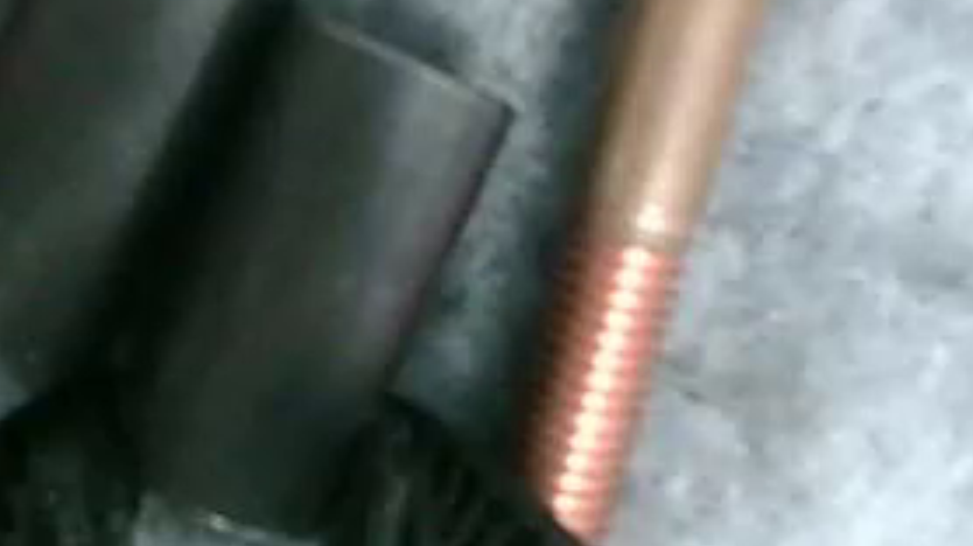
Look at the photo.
gripper aperture needed for the sleeve at (327, 250) (inches)?
0.7 inches.

Need the sleeve at (327, 250)'s length. Use inches.
1.5 inches.

What is the distance between the camera and the sleeve at (327, 250) (inches)?
4.5 inches.

